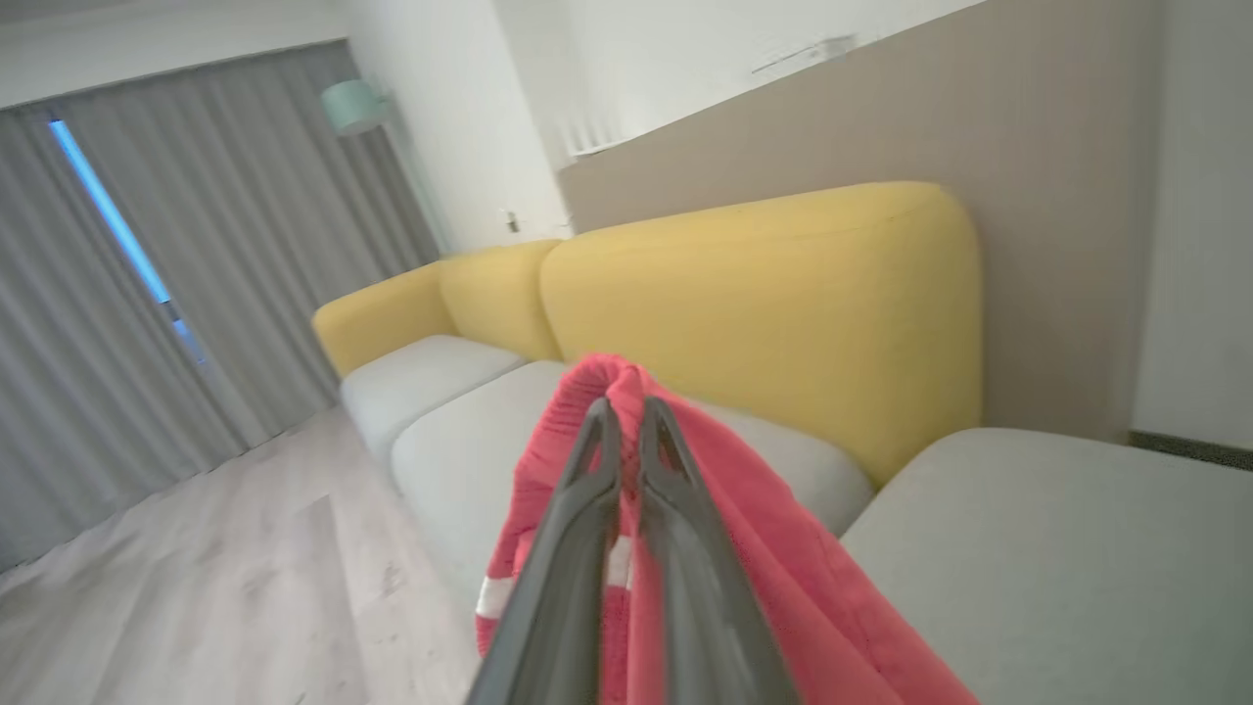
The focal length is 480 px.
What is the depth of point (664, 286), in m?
1.014
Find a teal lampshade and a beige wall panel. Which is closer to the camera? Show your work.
Teal lampshade: at (353, 107), depth ≈ 249.4 cm
Beige wall panel: at (1027, 148), depth ≈ 68.2 cm
Compare the depths: 68.2 < 249.4
Closer to the camera: beige wall panel
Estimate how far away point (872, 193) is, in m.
0.761
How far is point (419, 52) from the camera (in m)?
2.123
